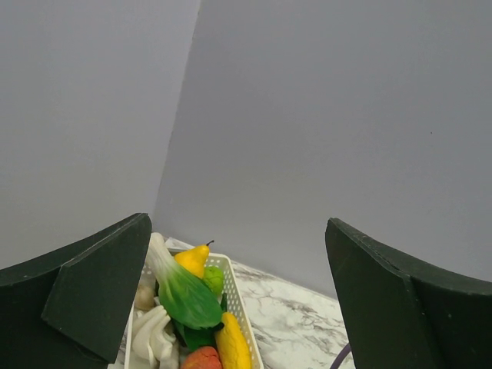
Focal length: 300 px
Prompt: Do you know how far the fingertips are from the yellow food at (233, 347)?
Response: 422 millimeters

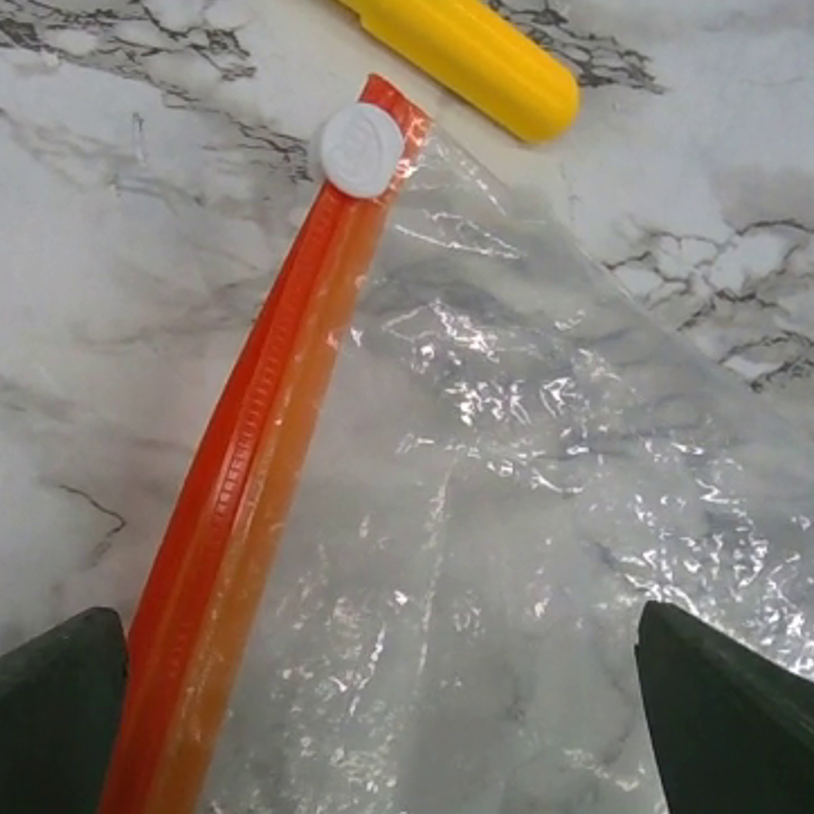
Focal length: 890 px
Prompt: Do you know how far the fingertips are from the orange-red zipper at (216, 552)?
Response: 31 millimeters

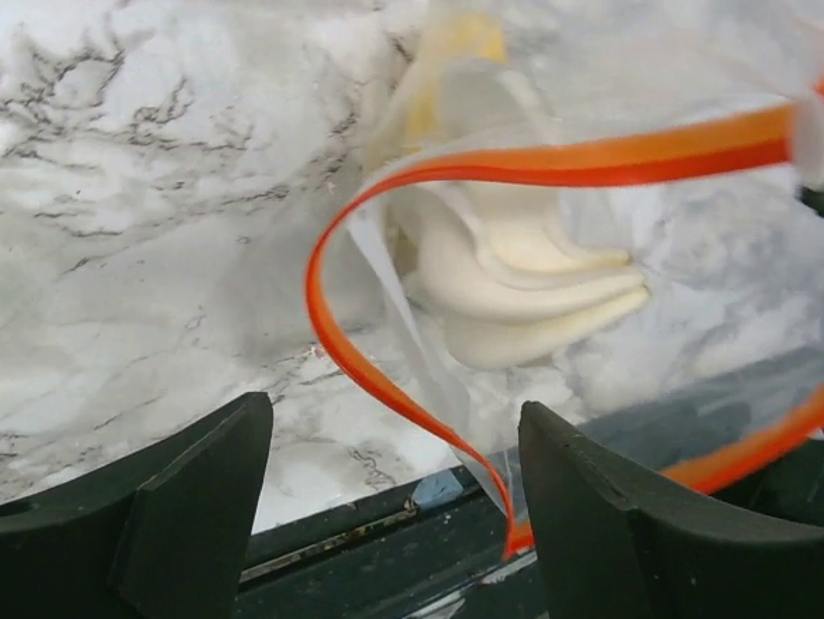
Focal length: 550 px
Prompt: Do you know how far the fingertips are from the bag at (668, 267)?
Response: 377 millimeters

